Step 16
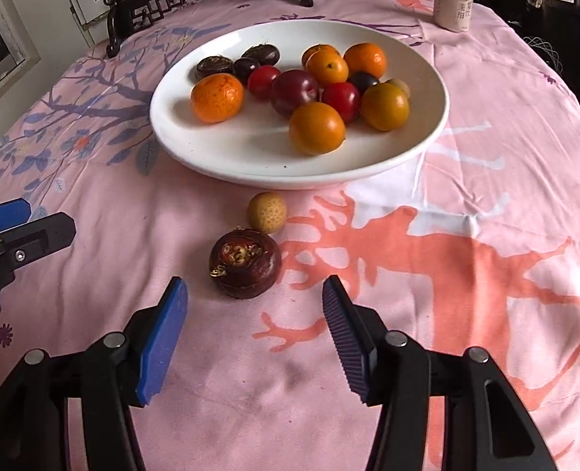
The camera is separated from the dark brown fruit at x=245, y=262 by 0.154 m.
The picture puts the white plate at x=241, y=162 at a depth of 0.205 m.
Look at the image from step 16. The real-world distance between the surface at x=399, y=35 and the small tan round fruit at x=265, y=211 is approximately 0.324 m.
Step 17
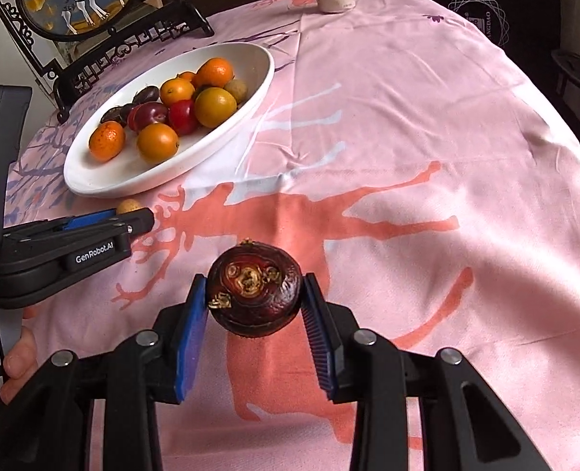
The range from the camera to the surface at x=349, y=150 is 0.198 m.
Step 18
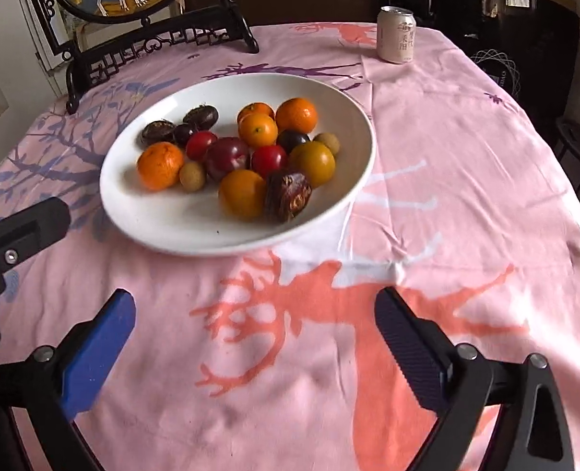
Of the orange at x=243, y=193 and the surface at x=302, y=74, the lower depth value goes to the orange at x=243, y=193.
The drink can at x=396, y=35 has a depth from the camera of 0.359 m.
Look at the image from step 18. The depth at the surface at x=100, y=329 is 0.079 m.
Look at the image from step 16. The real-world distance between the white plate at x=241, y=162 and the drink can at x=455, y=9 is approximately 0.420 m.
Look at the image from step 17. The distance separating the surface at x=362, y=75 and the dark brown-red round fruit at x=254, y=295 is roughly 0.236 m.
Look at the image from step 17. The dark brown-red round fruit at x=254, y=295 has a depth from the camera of 0.109 m.
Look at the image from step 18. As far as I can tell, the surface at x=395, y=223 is 0.222 m from the camera.
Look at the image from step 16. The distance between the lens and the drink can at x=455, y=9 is 0.297 m.
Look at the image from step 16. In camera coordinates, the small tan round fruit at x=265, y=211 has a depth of 0.170 m.
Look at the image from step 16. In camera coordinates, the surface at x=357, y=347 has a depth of 0.082 m.
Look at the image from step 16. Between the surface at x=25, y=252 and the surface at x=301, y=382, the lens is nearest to the surface at x=25, y=252.
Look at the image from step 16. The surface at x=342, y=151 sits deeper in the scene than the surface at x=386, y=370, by 0.128 m.
